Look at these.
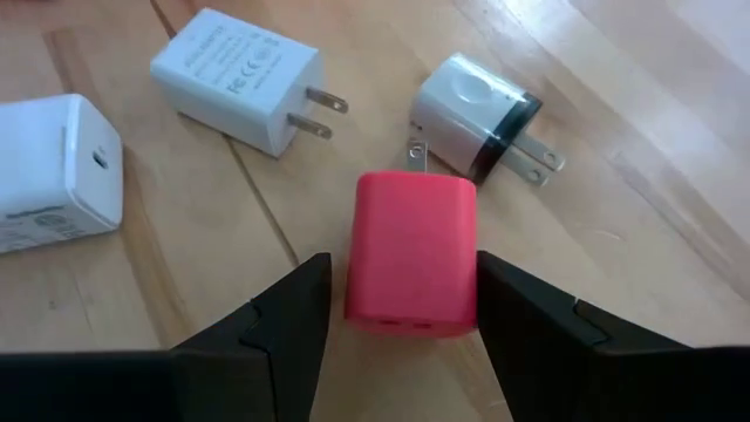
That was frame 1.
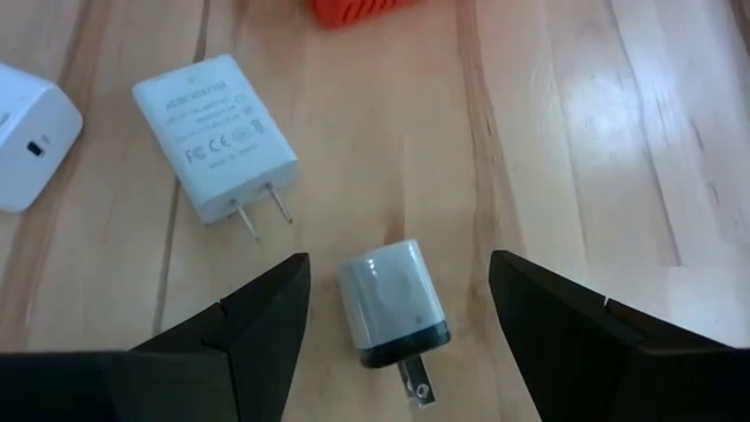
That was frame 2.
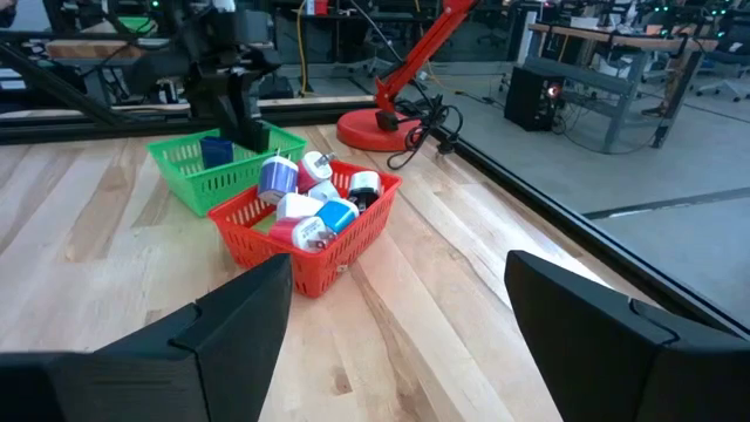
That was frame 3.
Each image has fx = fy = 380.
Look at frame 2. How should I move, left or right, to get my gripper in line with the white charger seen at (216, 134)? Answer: left
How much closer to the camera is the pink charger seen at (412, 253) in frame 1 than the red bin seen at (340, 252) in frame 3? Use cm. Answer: 21.1 cm
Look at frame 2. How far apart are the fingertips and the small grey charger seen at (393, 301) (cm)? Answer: 1.8 cm
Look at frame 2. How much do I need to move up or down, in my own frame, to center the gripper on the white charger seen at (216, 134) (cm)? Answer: up by 3.6 cm
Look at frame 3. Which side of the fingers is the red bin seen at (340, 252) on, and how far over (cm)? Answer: left by 3.8 cm
